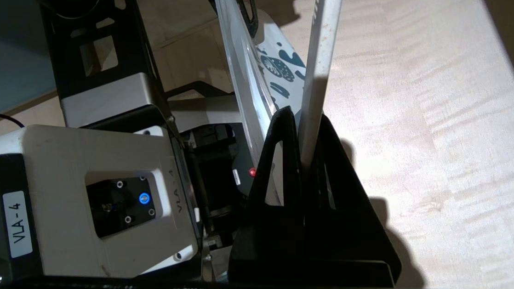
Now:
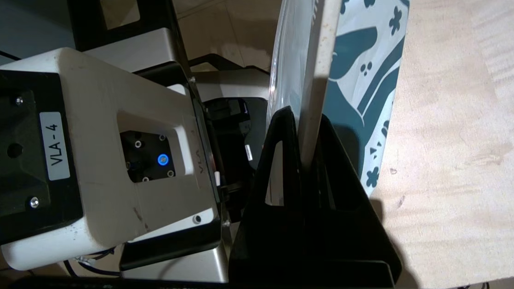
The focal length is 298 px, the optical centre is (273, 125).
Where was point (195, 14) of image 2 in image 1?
[183, 39]
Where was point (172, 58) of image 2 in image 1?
[149, 101]
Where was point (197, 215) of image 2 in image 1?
[178, 253]
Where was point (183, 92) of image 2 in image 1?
[161, 134]
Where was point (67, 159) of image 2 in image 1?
[30, 235]
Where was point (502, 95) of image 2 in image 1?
[439, 145]
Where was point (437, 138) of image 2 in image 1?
[382, 187]
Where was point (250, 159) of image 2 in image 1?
[238, 183]
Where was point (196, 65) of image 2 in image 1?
[182, 92]
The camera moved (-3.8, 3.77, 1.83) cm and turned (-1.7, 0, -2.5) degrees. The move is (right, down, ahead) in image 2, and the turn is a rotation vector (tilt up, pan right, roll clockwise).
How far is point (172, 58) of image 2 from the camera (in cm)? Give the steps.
Same point in image 1: (149, 101)
Lens distortion: small
Corrected for the turn = (149, 101) rotated by (1.7, 0, 2.5) degrees = (150, 87)
Disparity in y = 87 - 58 = 29 px
Pixels from centre = 87 - 125 = -38 px
Depth = (focal length * move down - pixels from centre * move ahead) / disparity = (298 * 3.77 - (-38) * 1.83) / 29 = (1123.46 - (-69.54)) / 29 = 1193 / 29 = 41.1 cm
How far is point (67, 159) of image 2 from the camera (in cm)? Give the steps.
Same point in image 1: (30, 235)
Lens distortion: small
Corrected for the turn = (30, 235) rotated by (1.7, 0, 2.5) degrees = (28, 215)
Disparity in y = 215 - 159 = 56 px
Pixels from centre = 215 - 125 = 90 px
Depth = (focal length * move down - pixels from centre * move ahead) / disparity = (298 * 3.77 - 90 * 1.83) / 56 = (1123.46 - 164.7) / 56 = 958.76 / 56 = 17.1 cm
